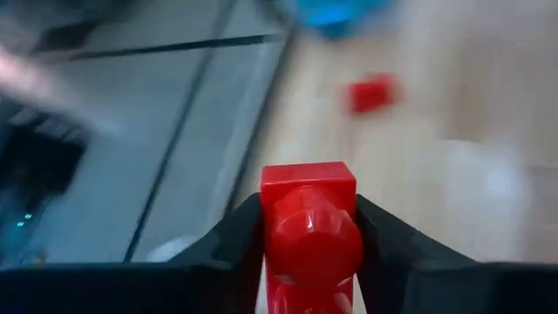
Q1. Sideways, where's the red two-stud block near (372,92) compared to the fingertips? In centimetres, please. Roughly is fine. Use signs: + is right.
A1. 11

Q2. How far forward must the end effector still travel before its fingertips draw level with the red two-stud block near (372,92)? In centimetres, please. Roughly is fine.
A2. 28

